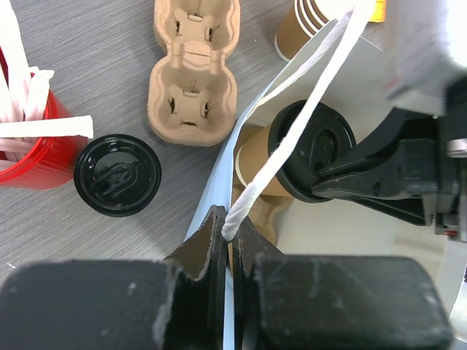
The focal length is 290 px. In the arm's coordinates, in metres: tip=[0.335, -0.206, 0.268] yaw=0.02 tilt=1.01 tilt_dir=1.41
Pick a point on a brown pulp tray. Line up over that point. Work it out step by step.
Brown pulp tray: at (192, 101)
Going straight down, the gripper lands at: (178, 209)
Error right in the picture ~ 0.013 m
Error up in the picture ~ 0.143 m
Picture right, in the arm's axes = (cos(yaw), sin(yaw)) = (cos(0.02), sin(0.02)) = (1.000, 0.020)
Picture up, in the arm's axes = (-sin(yaw), cos(yaw)) = (-0.020, 1.000)
Move = error right * picture right + error up * picture up = 0.013 * (1.000, 0.020) + 0.143 * (-0.020, 1.000) = (0.010, 0.143) m
Target = tip + move = (0.335, -0.206) + (0.010, 0.143) = (0.345, -0.063) m
Distance to move = sqrt(0.010**2 + 0.143**2) = 0.143 m
Lined up to begin with (within 0.02 m)? 0.143 >= 0.02, so no
